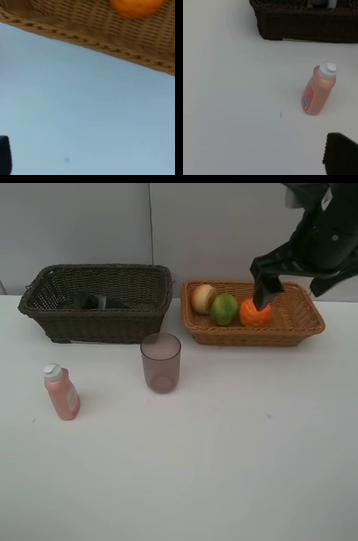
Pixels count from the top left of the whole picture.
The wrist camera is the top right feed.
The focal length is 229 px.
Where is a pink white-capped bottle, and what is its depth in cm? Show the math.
Pixel: (318, 90)
Edges: (307, 83), (330, 92)
Span in the image = √((330 − 307)² + (92 − 83)²) = 25 px
True span ≈ 3.9 cm
Distance = focal length × true span / span in the image = 229 × 3.9 / 25 = 35.7 cm
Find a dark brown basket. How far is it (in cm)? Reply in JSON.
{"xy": [303, 25], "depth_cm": 48.0}
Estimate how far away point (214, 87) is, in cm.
44.9
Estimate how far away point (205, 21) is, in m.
0.572
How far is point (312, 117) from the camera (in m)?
0.410
